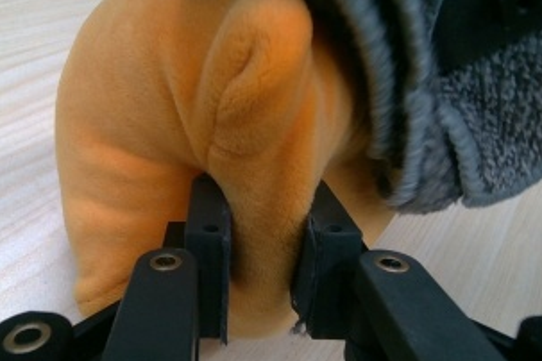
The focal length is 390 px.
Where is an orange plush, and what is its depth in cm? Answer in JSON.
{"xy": [210, 88], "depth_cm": 7.3}
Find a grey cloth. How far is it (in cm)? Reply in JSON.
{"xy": [482, 127], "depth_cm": 9.3}
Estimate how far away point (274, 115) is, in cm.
7.2
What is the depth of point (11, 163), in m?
0.17
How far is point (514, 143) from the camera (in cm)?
9.5
